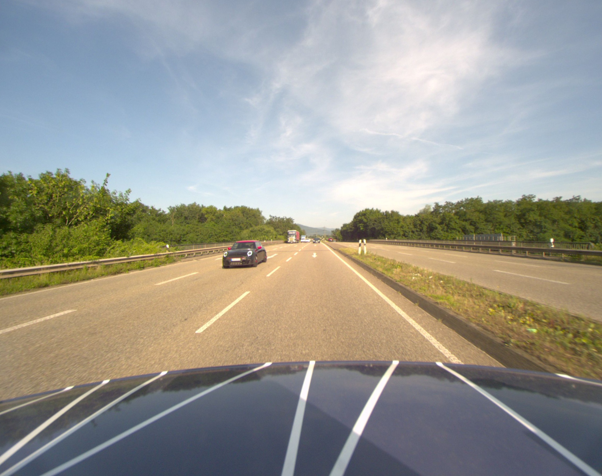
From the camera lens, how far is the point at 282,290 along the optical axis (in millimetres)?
7699

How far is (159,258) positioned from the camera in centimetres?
1599

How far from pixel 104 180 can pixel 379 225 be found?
69219 mm

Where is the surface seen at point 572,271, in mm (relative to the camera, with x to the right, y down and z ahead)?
(12257, 1529, 10475)

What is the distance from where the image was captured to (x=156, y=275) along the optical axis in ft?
41.1

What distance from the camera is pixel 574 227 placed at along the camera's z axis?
63727 mm

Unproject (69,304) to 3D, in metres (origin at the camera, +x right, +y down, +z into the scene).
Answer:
(-6.39, 1.84, 7.18)

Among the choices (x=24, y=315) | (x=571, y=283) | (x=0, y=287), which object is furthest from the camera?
(x=0, y=287)

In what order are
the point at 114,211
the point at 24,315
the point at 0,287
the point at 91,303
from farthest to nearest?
the point at 114,211 > the point at 0,287 > the point at 91,303 > the point at 24,315

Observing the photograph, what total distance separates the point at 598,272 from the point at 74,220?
28.2 m

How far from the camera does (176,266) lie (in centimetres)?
1644

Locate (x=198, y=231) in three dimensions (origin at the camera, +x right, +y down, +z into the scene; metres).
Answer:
(-32.73, -2.06, 81.66)

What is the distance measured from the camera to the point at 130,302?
7.09 meters

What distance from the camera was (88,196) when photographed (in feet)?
49.5

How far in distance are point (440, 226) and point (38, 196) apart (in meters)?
79.0

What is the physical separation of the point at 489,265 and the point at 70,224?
23.8m

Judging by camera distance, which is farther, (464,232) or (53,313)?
(464,232)

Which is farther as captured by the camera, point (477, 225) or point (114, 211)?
point (477, 225)

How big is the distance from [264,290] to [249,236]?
70915 millimetres

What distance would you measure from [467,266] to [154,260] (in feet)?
57.2

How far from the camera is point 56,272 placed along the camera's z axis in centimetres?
1009

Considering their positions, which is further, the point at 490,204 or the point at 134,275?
the point at 490,204

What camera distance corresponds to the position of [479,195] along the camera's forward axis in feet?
248
